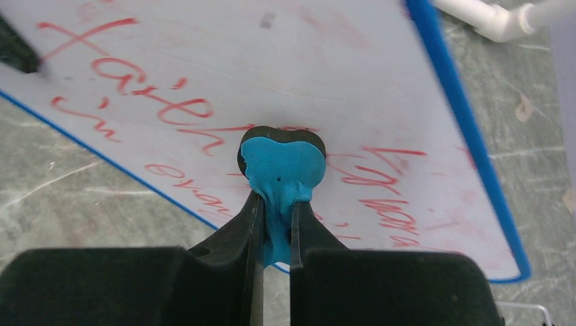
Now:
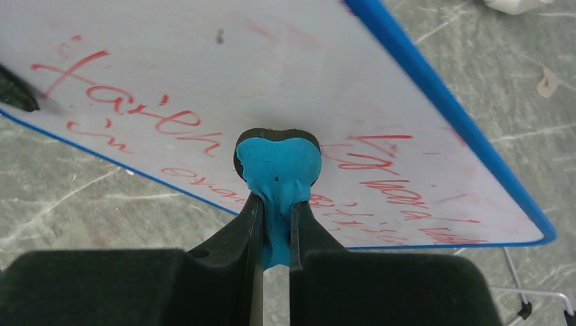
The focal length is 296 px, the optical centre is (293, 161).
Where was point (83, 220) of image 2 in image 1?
[57, 214]
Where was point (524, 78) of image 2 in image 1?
[504, 102]
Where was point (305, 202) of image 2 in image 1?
on the gripper
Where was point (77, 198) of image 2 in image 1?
[53, 189]
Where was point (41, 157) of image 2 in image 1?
[14, 141]
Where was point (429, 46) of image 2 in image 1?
hidden
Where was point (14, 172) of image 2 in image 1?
out of view
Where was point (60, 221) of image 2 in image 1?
[29, 213]
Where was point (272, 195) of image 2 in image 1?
moved
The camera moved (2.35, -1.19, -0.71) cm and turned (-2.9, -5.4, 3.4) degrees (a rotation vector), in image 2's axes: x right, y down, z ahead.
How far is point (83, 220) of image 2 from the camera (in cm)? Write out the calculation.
In image 1: (57, 214)
Lens distortion: small
Without the rotation = (57, 214) rotated by (2.9, 5.4, -3.4) degrees = (104, 208)
Parallax in x = 104 − 83 = 21 px
Pixels from centre = 104 − 293 = -189 px
Depth = (focal length × move right − pixels from centre × move ahead) / parallax = (296 × 2.35 − (-189) × (-0.71)) / 21 = (695.6 − 134.19) / 21 = 561.41 / 21 = 26.7 cm
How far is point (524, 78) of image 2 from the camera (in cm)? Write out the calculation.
In image 1: (504, 102)
Lens distortion: small
Without the rotation = (504, 102) rotated by (2.9, 5.4, -3.4) degrees = (548, 67)
Parallax in x = 548 − 524 = 24 px
Pixels from centre = 548 − 293 = 255 px
Depth = (focal length × move right − pixels from centre × move ahead) / parallax = (296 × 2.35 − 255 × (-0.71)) / 24 = (695.6 − (-181.05)) / 24 = 876.65 / 24 = 36.5 cm
